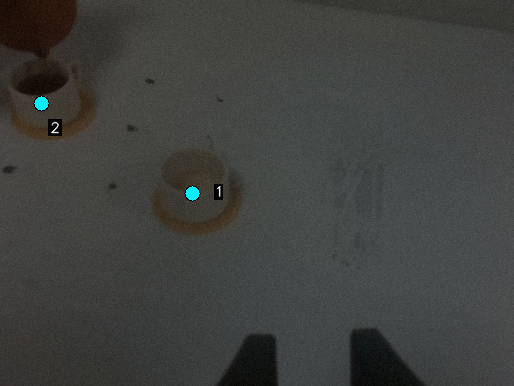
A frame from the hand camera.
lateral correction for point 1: left
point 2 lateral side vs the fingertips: left
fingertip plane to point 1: 30 cm
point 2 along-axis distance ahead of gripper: 39 cm
